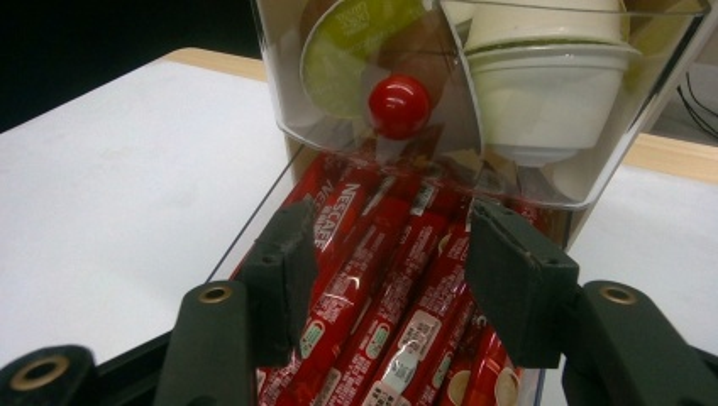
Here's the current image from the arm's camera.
Pick the white cup seen at 542,93 as your reference: is the red knob seen at 398,105 to the left or to the right in the frame?
left
Toward the white cup seen at 542,93: must the green-lidded capsule seen at 356,51 shift left or right in the frame?
right
Is the red knob seen at 398,105 narrower than a width of 3cm?
yes
